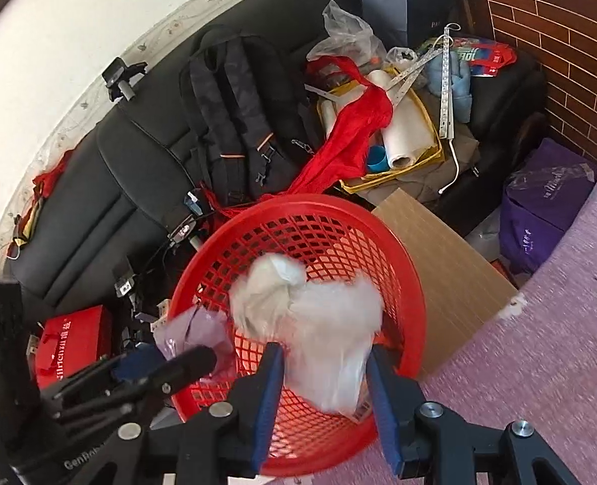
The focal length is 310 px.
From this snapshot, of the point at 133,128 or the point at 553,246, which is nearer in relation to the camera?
the point at 553,246

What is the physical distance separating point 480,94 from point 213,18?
3.066 ft

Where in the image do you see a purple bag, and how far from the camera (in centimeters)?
[547,201], 62.0 centimeters

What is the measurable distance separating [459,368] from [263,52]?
713mm

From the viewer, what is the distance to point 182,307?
0.257 meters

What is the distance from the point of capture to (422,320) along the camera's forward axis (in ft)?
0.528

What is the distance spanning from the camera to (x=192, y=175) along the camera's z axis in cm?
92.8

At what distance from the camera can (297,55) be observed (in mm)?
838

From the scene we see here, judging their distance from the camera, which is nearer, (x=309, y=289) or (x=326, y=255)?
(x=309, y=289)

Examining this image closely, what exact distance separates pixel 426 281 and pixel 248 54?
2.009 ft

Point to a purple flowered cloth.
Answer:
(593, 342)

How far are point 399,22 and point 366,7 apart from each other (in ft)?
0.391

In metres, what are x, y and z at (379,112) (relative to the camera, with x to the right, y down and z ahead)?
(0.167, -0.279, 0.605)

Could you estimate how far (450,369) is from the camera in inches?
6.60

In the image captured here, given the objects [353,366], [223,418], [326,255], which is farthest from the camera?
[326,255]

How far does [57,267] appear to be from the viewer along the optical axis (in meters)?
0.917

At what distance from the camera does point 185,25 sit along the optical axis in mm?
877

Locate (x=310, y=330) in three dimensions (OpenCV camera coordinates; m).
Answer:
(0.004, 0.031, 0.105)

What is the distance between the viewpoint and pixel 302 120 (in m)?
0.685

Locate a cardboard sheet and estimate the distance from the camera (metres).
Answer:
(446, 277), 0.335 metres
